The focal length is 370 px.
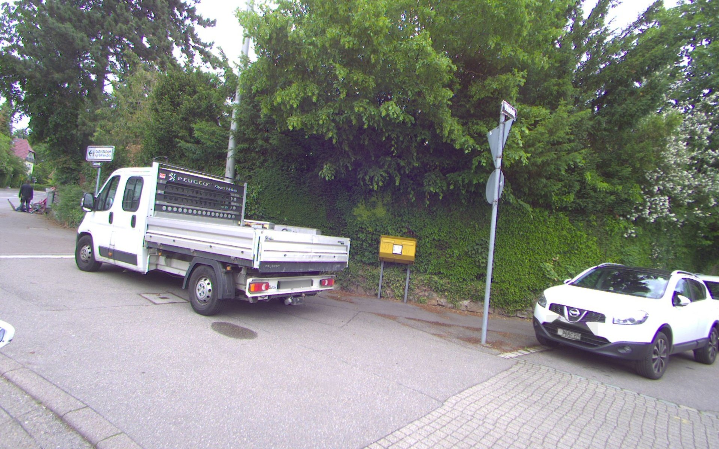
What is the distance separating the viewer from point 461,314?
860cm

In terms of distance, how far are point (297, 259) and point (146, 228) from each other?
2945mm

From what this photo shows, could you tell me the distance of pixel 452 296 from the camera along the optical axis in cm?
901

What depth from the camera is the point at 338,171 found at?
866 centimetres

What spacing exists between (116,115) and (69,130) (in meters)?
3.28

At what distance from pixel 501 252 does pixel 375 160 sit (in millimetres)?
3650

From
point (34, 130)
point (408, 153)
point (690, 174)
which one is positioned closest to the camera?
point (408, 153)

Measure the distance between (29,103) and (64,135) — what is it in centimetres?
203

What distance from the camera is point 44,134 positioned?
17101 mm

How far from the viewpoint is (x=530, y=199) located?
8.74 m

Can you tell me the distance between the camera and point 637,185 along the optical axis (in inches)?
362

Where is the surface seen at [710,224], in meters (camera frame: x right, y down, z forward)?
(10.55, -0.30, 11.14)

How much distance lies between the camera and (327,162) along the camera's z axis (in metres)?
8.60

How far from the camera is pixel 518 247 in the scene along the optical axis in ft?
29.1

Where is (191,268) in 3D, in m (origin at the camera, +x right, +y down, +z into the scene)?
(-2.61, 0.50, 5.68)

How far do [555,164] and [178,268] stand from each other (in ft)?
25.0

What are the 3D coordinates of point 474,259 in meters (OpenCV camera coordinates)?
(2.71, 0.58, 8.85)

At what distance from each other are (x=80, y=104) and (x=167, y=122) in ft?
36.6

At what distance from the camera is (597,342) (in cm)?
556

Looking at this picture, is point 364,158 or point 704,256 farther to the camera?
point 704,256

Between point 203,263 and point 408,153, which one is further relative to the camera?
point 408,153

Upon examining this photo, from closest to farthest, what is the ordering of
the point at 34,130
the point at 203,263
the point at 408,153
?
the point at 203,263
the point at 408,153
the point at 34,130

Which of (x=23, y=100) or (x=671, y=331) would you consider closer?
(x=671, y=331)
